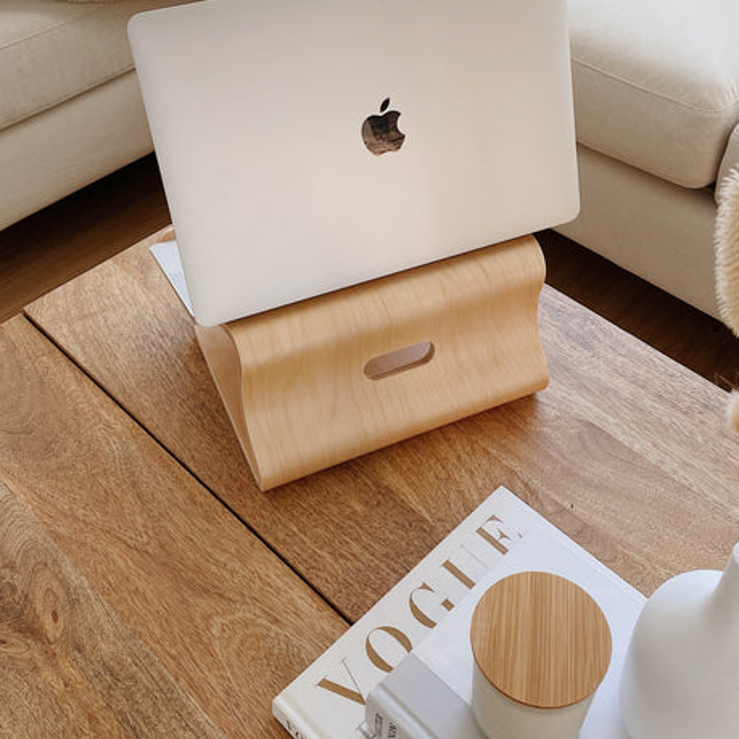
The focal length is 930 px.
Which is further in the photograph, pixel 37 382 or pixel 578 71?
pixel 578 71

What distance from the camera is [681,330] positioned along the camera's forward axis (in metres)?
1.43

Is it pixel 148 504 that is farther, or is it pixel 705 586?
pixel 148 504

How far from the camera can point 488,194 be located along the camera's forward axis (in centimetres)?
74

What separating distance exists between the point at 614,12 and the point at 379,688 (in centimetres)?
96

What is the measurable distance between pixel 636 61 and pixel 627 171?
0.17m

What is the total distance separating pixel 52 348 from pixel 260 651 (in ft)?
1.18

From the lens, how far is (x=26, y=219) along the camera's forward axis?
1.66 m

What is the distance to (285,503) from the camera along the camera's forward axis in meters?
0.74

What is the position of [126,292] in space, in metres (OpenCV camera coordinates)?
(-0.23, -0.07, 0.89)

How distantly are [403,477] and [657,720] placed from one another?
0.97ft

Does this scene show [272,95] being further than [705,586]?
Yes

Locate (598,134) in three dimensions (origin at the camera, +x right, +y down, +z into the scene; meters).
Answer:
(0.31, -0.32, 1.23)

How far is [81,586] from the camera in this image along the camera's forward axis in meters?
0.69

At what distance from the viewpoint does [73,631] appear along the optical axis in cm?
66

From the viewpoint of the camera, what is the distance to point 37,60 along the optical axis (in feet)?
4.27

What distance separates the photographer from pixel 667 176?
1198 millimetres

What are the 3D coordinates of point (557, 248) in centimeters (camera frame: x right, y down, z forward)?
(32, -21, 157)

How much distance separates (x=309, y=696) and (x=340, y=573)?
99 mm

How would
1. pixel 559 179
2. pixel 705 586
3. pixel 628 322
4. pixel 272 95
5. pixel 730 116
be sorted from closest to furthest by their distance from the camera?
pixel 705 586, pixel 272 95, pixel 559 179, pixel 730 116, pixel 628 322

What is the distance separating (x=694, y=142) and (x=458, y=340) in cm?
55

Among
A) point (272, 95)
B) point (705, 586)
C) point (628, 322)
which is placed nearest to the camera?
point (705, 586)

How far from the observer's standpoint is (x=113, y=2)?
1360mm
